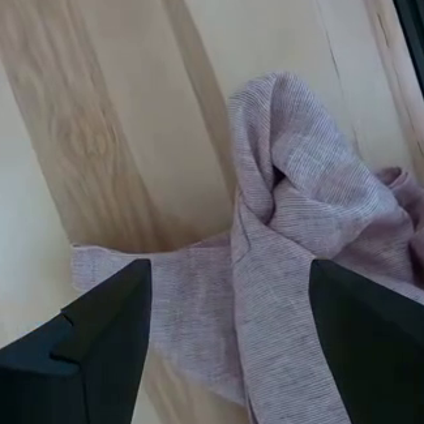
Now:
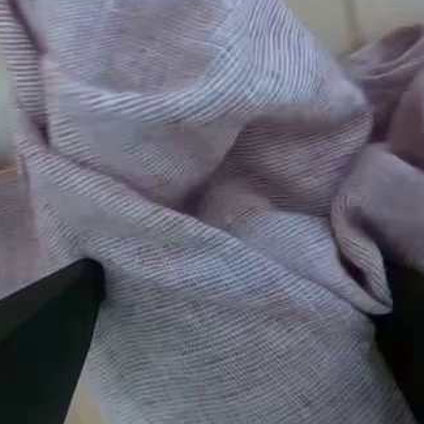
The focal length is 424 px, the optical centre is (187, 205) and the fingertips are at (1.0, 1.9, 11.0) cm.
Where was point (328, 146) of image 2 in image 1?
[394, 237]
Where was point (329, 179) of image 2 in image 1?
[398, 253]
